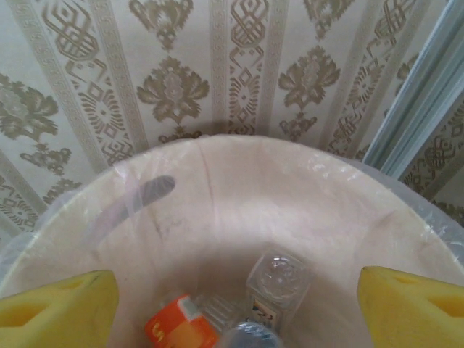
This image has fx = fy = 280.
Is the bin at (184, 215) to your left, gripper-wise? yes
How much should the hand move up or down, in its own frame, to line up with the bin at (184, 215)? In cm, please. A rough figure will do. 8 centimetres down
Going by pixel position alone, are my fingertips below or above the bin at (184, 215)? below
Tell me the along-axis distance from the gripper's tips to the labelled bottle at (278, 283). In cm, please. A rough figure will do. 15 centimetres
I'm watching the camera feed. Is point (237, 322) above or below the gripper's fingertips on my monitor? below
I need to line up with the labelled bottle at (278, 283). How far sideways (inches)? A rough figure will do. 2 inches right
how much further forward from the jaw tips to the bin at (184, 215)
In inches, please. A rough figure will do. 7 inches
